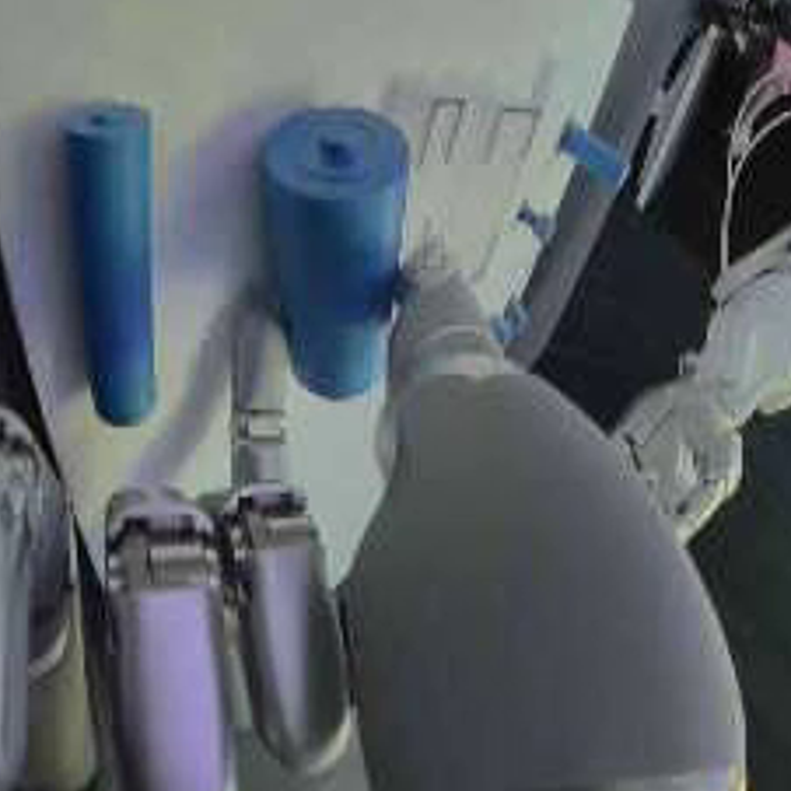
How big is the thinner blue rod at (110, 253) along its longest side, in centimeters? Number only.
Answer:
5.0
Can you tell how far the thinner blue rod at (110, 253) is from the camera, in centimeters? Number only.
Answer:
7.3
